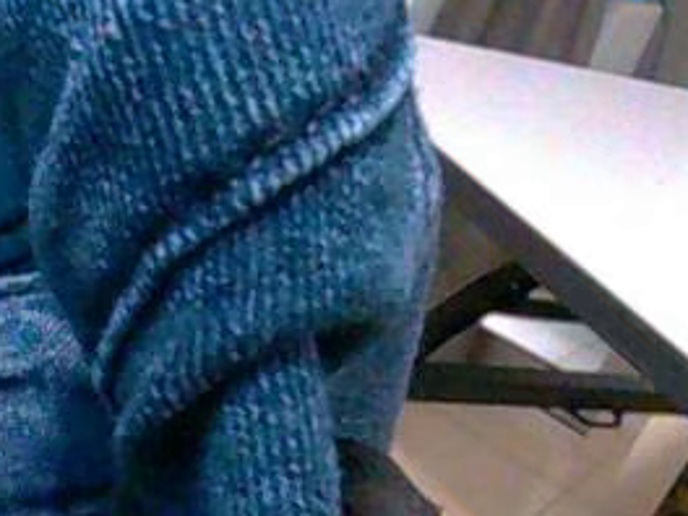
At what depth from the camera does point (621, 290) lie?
0.42 meters

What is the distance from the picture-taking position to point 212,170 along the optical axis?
0.07m

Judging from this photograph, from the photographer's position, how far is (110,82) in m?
0.07

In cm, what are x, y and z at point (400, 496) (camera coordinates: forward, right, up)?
(7.3, 0.4, -1.6)

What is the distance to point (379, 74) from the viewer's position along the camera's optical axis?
72mm

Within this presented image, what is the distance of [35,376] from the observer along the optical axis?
103 mm

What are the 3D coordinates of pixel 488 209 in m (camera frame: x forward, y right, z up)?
(0.490, 0.062, 0.020)

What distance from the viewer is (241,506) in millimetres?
63

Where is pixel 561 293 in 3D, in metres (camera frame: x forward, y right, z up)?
(0.442, 0.085, -0.015)

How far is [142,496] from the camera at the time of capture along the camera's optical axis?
68 mm

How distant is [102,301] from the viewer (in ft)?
0.23

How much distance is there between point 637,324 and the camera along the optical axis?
0.40 meters
